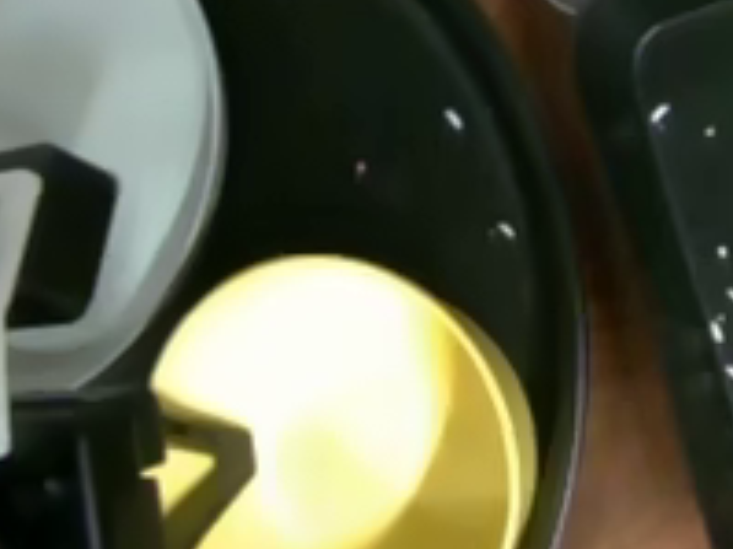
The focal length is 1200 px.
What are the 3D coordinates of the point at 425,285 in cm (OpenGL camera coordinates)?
(2.0, -0.3, -38.5)

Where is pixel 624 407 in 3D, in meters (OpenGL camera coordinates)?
(0.079, -0.040, -0.362)

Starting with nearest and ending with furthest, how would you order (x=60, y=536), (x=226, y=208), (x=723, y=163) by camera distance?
(x=60, y=536)
(x=723, y=163)
(x=226, y=208)

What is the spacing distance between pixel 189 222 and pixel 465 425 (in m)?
0.118

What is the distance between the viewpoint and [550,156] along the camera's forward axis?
1.162 ft

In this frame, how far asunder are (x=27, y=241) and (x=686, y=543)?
20.3 cm

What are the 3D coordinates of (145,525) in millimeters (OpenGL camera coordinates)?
(-50, -59, -304)

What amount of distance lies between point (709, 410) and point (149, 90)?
0.218 m

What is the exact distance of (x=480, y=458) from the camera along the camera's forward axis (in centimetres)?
34.9

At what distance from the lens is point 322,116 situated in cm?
39.9

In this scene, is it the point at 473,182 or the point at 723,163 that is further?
the point at 473,182

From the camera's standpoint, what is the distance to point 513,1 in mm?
375

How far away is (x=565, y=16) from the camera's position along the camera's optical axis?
367 mm

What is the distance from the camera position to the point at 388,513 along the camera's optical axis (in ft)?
1.223

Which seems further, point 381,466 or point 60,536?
point 381,466

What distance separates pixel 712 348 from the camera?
34.6cm

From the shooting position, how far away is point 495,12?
377 millimetres

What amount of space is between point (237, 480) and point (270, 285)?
0.060 meters

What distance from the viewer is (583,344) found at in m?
0.350

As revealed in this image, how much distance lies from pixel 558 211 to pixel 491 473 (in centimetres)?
7.8

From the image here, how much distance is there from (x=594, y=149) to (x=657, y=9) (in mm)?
46

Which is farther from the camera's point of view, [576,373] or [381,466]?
[381,466]

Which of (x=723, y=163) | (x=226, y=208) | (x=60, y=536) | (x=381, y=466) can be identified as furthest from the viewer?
(x=226, y=208)
